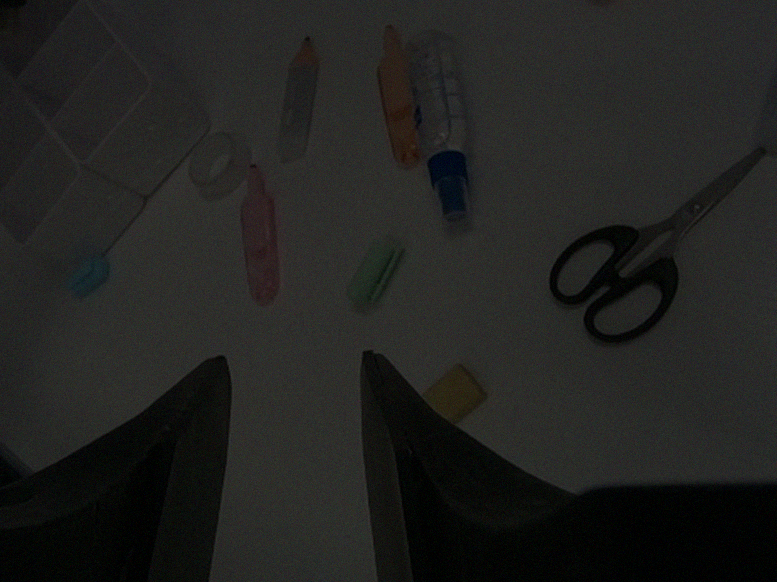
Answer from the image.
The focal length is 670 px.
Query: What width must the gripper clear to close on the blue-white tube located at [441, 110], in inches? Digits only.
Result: 1.2
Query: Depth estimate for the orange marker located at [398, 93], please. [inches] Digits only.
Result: 17.4
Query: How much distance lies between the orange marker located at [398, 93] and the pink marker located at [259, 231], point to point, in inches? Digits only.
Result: 5.4
